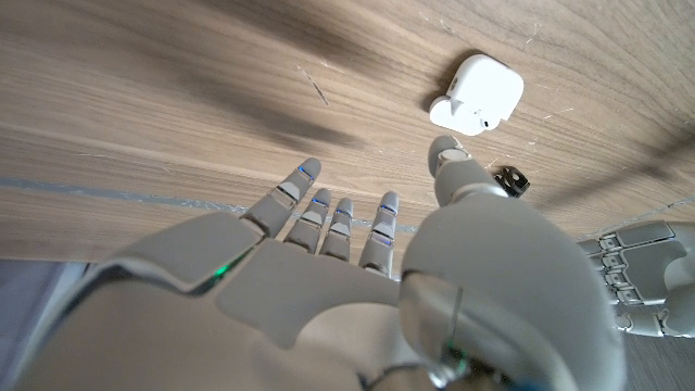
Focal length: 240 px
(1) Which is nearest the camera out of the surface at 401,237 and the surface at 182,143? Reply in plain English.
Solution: Measured from the camera, the closer of the surface at 401,237 and the surface at 182,143 is the surface at 182,143.
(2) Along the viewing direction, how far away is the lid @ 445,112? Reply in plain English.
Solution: The range from the camera to the lid @ 445,112 is 0.193 meters.
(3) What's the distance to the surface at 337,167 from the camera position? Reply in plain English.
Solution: The surface at 337,167 appears at a camera distance of 0.266 meters.
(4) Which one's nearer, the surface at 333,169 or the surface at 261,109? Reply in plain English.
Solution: For the surface at 333,169 versus the surface at 261,109, closer to the camera is the surface at 261,109.
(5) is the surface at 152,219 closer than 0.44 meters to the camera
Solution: Yes
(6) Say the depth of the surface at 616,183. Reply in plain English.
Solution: Looking through the camera, the surface at 616,183 is about 0.349 meters away.
